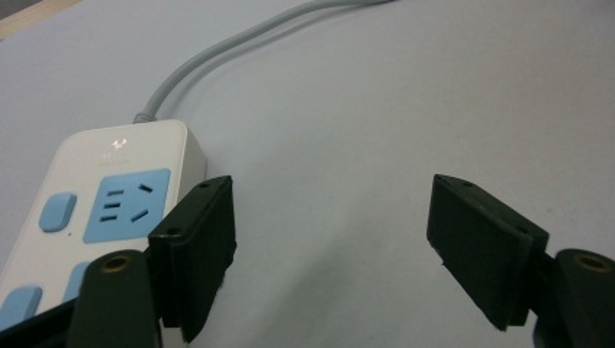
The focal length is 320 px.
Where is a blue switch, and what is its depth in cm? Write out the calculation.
Pixel: (58, 208)
Edge pixels: (50, 231), (63, 193)
Apparent size = sqrt((63 - 50)^2 + (231 - 193)^2) = 40 px
Physical size ≈ 1.8 cm
Depth = focal length * physical size / apparent size = 320 * 1.8 / 40 = 14.4 cm
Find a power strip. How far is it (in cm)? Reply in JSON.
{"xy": [125, 170], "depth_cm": 15.0}
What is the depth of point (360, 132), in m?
0.187
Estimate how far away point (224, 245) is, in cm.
8.6
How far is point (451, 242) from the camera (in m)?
0.086
